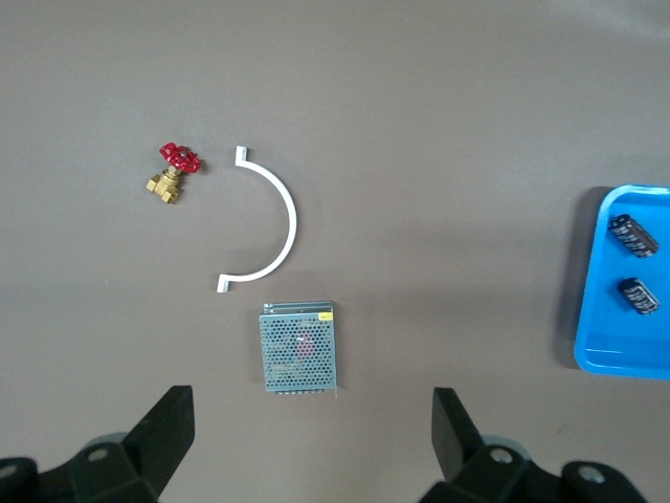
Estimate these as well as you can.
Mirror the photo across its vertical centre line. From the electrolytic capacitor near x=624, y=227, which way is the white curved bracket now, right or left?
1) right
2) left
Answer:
1
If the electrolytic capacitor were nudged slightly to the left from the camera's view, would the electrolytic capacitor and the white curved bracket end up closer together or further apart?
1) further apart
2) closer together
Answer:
2
